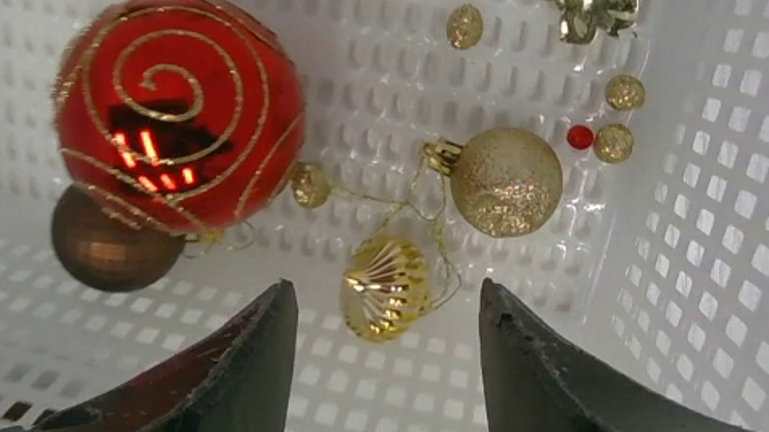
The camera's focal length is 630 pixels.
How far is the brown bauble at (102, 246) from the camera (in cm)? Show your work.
True size: about 4.3 cm
Endpoints: (52, 222), (164, 275)
Size in pixels = sqrt((164 - 52)^2 + (275 - 222)^2) = 124 px
Depth = focal length * true size / size in pixels = 630 * 4.3 / 124 = 21.8 cm
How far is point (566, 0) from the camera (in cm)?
20.9
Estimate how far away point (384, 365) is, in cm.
23.6
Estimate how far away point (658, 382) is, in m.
0.203
